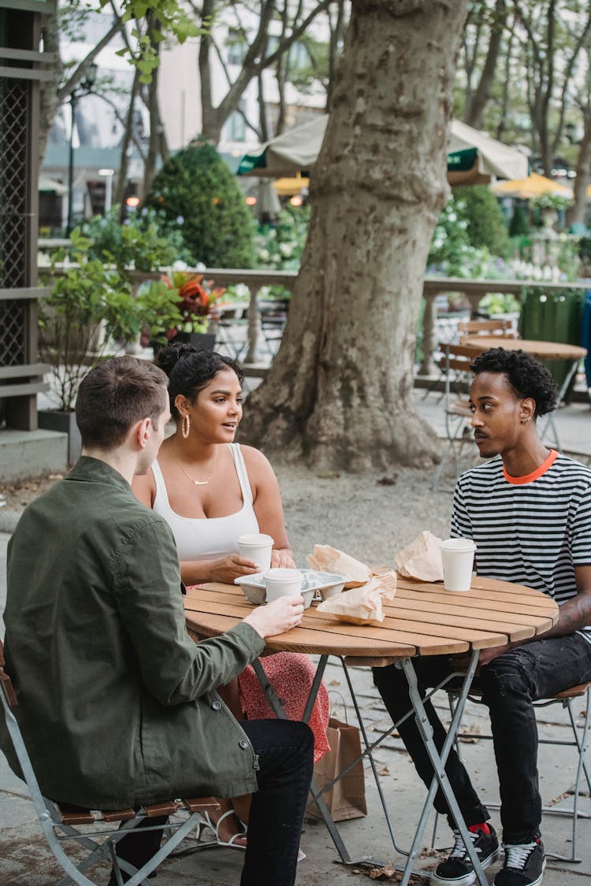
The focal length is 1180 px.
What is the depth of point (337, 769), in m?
3.654
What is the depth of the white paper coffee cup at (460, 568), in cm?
339.3
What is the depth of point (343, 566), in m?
3.457
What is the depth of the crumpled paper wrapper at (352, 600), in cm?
302.0
